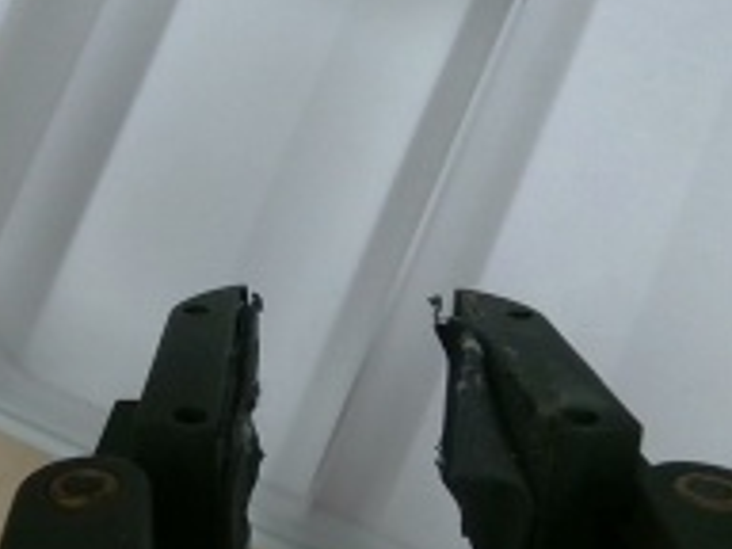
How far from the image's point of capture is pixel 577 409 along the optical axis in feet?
0.266

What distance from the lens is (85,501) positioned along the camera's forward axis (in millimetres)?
67

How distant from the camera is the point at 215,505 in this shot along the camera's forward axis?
0.076 meters

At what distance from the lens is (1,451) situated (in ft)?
0.805

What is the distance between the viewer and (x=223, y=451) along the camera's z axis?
0.255 feet

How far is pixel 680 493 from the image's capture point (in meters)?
0.074

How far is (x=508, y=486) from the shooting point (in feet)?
0.266

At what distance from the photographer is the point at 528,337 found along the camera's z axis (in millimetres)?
97
